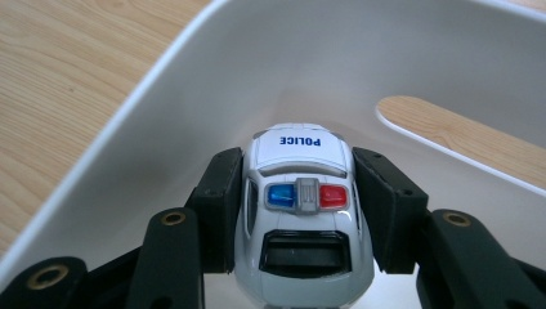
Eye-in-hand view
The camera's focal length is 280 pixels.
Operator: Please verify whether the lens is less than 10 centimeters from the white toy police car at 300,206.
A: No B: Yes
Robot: B
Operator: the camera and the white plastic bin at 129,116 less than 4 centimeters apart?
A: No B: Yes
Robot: A
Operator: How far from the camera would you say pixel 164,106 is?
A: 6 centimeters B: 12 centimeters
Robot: A
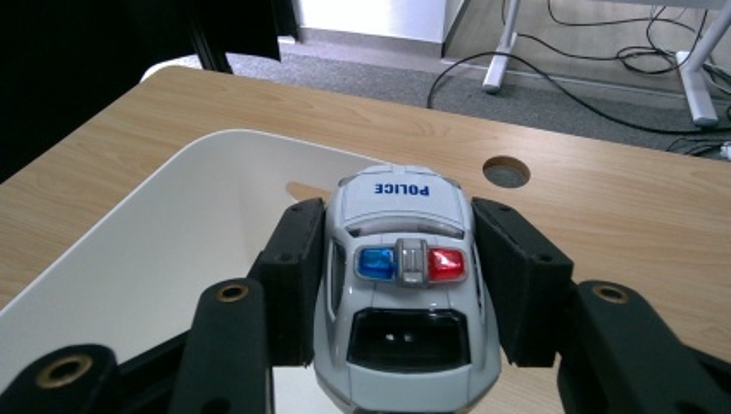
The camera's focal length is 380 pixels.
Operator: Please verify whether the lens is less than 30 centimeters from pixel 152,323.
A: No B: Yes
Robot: B
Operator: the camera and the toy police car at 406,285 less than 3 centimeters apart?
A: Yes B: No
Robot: B
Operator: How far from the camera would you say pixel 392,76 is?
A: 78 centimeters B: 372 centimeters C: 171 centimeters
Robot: C
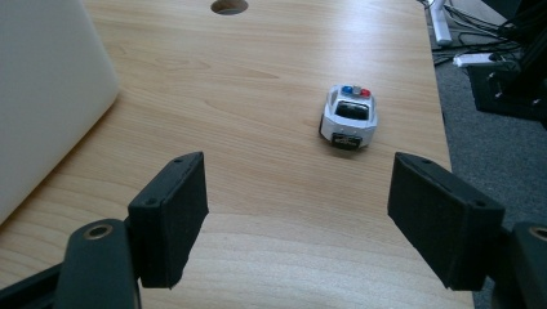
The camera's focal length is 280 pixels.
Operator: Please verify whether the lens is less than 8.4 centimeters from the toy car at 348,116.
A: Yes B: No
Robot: B
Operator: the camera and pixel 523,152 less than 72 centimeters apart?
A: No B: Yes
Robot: A
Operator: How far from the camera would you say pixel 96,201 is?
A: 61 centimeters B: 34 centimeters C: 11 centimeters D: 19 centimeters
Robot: D
